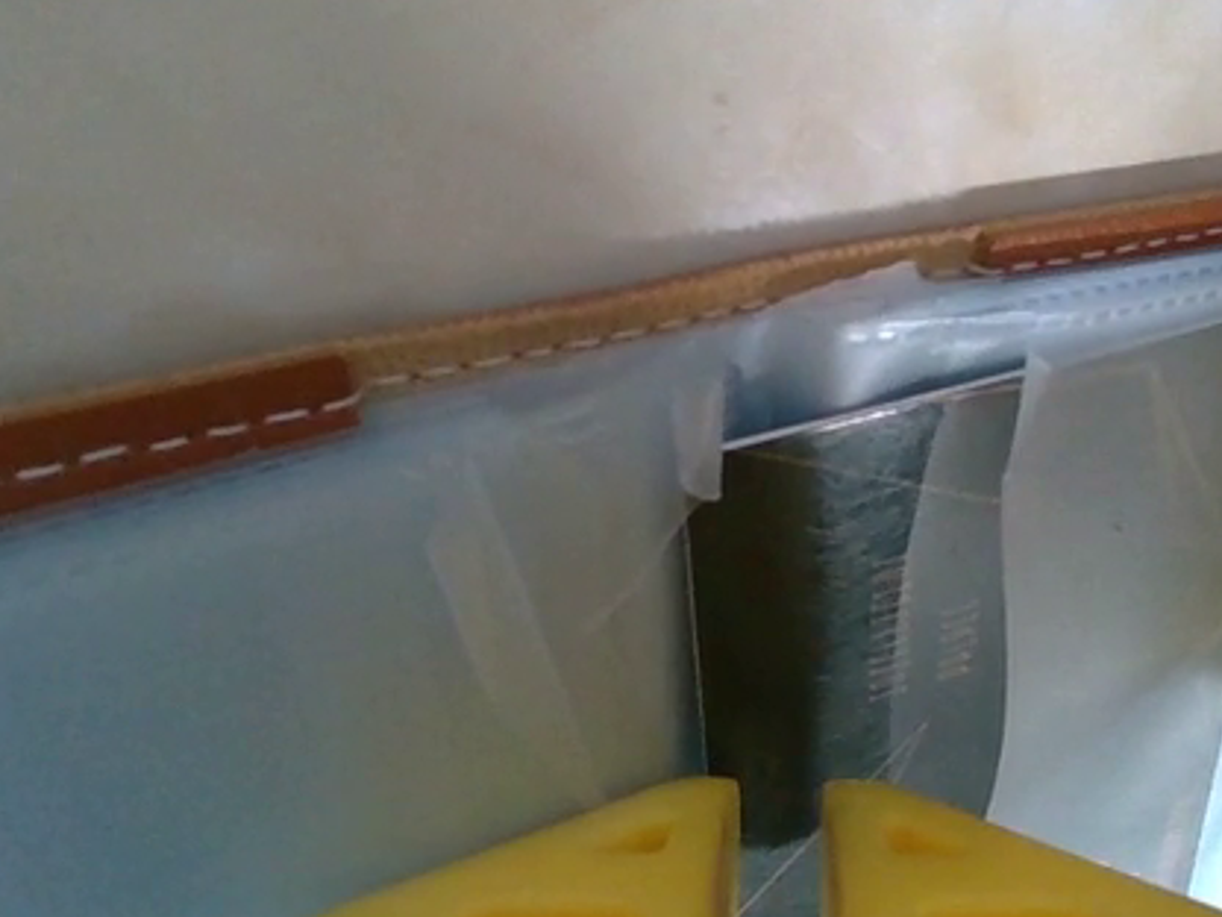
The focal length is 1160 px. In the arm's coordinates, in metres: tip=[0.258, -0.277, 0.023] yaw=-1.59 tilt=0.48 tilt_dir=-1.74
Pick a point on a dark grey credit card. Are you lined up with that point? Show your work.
Dark grey credit card: pixel (862, 583)
Where the gripper would land: (766, 817)
Gap right in the image ~ 0.009 m
Gap up in the image ~ 0.020 m
Image right, in the arm's axes = (cos(yaw), sin(yaw)) = (cos(-1.59), sin(-1.59)) = (-0.019, -1.000)
Image up, in the arm's axes = (-sin(yaw), cos(yaw)) = (1.000, -0.019)
Move = gap right * image right + gap up * image up = 0.009 * (-0.019, -1.000) + 0.020 * (1.000, -0.019) = (0.020, -0.009) m
Goal = tip + move = (0.258, -0.277) + (0.020, -0.009) = (0.278, -0.286) m
Length of the move = sqrt(0.020**2 + (-0.009)**2) = 0.022 m
Lined up (within 0.02 m)? 0.022 >= 0.02, so no
